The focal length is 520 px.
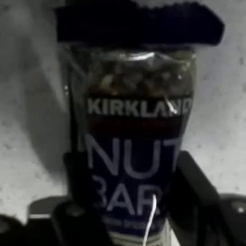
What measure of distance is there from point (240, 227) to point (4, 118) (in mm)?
84

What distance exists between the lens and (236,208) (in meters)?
0.13

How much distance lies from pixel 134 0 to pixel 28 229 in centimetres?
7.3

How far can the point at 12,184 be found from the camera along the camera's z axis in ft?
0.59

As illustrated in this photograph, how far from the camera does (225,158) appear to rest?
17.9 centimetres

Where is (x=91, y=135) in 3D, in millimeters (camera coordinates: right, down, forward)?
(-9, 3, 148)

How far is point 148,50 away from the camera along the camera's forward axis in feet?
0.46

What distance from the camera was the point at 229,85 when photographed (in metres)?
0.17

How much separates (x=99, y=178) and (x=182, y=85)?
0.04m

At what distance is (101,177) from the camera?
15.2cm

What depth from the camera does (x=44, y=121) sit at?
0.17 metres

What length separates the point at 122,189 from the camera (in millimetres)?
152

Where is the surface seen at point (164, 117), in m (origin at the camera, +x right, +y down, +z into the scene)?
(0.011, -0.002, 0.145)

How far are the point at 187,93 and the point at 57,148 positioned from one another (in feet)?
0.17

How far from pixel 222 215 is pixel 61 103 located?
0.07m

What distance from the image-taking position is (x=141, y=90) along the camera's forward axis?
14.2 cm

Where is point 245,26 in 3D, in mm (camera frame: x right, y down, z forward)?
(35, -28, 160)
